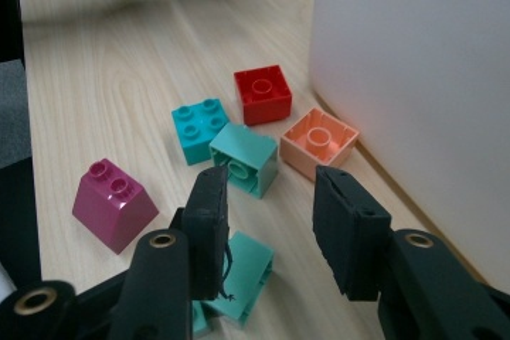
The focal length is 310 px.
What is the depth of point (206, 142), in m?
0.179
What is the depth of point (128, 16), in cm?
29.2
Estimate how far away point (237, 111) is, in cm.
21.6
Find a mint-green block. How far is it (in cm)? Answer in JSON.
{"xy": [241, 149], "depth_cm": 15.9}
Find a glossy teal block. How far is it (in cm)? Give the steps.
Location: (200, 118)
Opposite edges: (178, 138), (225, 122)
Apparent span = √((225 - 178)² + (138 - 122)²) = 50 px
True span ≈ 2.9 cm
Depth = focal length × true span / apparent span = 310 × 2.9 / 50 = 18.0 cm
